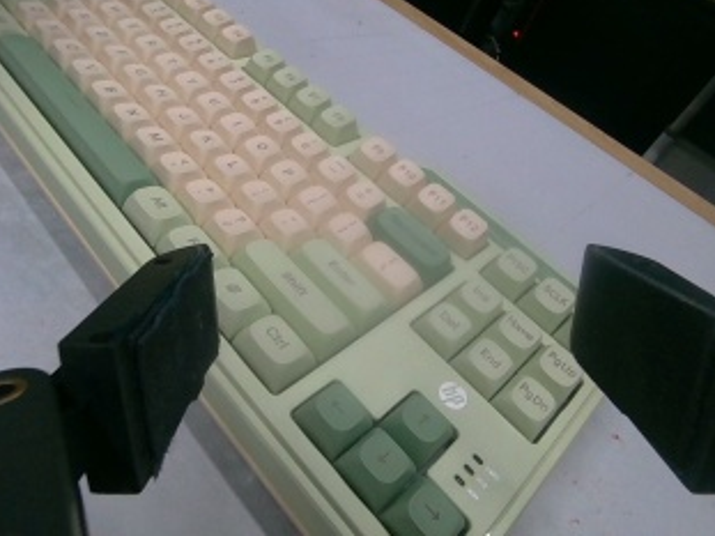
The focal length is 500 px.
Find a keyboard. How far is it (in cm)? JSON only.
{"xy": [401, 396], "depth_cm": 16.2}
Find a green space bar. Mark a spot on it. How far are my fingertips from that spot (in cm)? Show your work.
Where the fingertips would meet: pixel (394, 298), depth ≈ 11.2 cm
Green space bar: pixel (111, 162), depth ≈ 19.1 cm
Ahead = object depth − fingertip depth = 19.1 − 11.2 = 7.9 cm
Right of the fingertips ≈ -10.2 cm
Down from the fingertips ≈ -4.6 cm
Total distance = √(ahead² + right² + down²) = √(7.9² + (-10.2)² + (-4.6)²) = 13.7 cm
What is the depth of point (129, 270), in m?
0.17
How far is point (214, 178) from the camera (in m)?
0.20
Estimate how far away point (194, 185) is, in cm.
19.3
